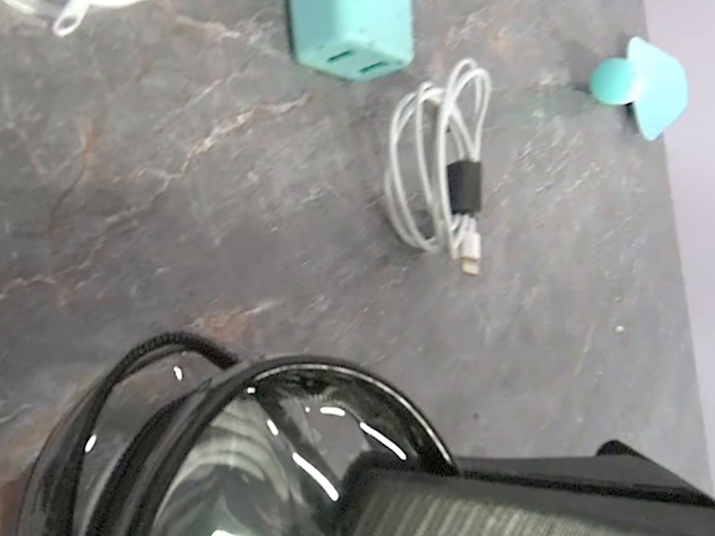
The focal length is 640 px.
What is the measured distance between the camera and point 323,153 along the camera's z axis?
0.226 metres

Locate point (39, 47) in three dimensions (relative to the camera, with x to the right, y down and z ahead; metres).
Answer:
(-0.076, -0.049, 0.144)

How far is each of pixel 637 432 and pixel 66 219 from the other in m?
0.421

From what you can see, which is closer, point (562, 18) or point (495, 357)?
point (495, 357)

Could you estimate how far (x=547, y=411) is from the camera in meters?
0.353

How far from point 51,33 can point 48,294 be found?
2.35 inches

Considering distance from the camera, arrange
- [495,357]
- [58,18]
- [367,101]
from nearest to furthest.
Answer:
[58,18], [367,101], [495,357]

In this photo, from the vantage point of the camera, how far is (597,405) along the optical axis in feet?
1.353

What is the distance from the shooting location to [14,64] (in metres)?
0.138

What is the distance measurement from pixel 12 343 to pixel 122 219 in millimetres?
41

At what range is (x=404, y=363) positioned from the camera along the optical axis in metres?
0.254

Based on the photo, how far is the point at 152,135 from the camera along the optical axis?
0.168 metres

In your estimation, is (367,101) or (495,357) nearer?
(367,101)

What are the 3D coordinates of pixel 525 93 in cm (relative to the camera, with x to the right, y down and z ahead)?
(8.8, -9.0, 37.5)

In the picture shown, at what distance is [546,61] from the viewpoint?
1.323 feet

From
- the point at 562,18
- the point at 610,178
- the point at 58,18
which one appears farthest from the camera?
the point at 610,178

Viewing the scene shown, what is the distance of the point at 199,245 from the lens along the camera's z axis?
177 millimetres

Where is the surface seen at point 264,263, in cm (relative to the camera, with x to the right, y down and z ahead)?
(-3.0, -0.1, 19.8)

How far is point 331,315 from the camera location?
221 millimetres

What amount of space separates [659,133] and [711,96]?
10.7 cm

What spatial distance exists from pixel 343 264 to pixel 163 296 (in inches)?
3.08

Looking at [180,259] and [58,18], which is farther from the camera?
[180,259]

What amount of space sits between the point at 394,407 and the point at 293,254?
93mm
